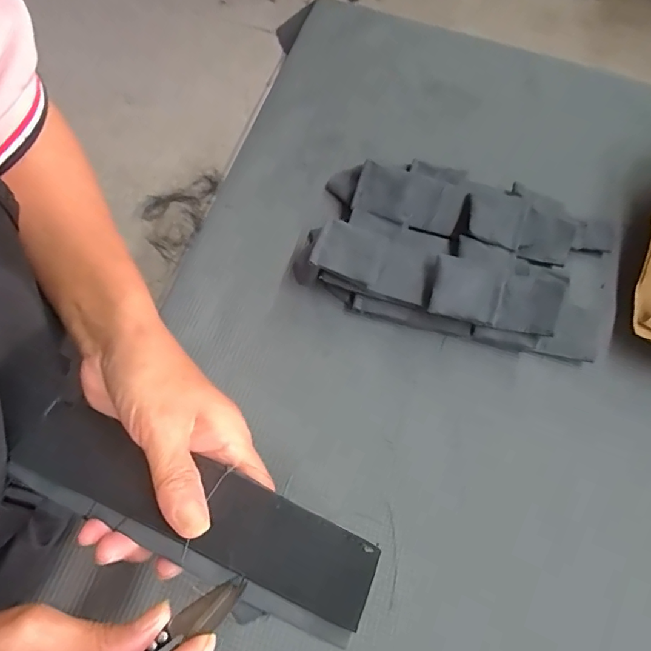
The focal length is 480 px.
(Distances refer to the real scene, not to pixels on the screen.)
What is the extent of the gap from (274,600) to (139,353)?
127 millimetres

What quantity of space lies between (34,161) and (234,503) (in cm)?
22.4

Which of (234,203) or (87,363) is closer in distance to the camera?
(87,363)

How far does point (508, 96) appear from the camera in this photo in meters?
0.53

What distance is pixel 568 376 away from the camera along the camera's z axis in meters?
0.38

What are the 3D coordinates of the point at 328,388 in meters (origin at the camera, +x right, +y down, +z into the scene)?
(0.002, 0.054, 0.403)

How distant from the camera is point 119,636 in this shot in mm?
189

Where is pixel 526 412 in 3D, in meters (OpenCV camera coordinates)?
(0.161, 0.070, 0.382)

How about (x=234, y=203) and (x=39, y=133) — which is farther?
(x=234, y=203)

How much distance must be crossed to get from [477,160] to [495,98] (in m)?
0.07

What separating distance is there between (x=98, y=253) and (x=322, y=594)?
0.673 ft

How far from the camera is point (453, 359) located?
393 millimetres

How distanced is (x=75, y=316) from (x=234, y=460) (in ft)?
0.37

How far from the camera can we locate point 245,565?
211mm

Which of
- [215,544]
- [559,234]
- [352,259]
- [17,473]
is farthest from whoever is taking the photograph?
[559,234]

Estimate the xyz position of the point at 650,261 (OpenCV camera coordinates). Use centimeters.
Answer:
(28.1, -5.5, 41.7)

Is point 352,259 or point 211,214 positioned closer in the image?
point 352,259

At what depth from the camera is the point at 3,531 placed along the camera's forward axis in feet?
0.88

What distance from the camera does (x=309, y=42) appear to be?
595mm

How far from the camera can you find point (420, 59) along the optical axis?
1.785 feet

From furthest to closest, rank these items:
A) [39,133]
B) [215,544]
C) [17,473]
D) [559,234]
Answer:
1. [559,234]
2. [39,133]
3. [17,473]
4. [215,544]

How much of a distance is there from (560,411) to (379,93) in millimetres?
419

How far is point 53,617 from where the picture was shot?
185mm
